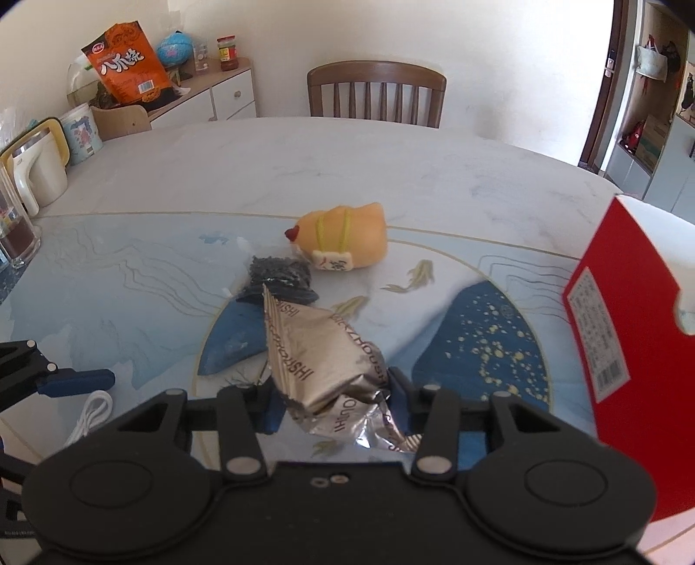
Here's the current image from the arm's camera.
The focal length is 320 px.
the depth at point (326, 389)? Approx. 10.8 cm
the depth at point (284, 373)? Approx. 11.3 cm
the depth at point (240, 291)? Approx. 24.3 cm
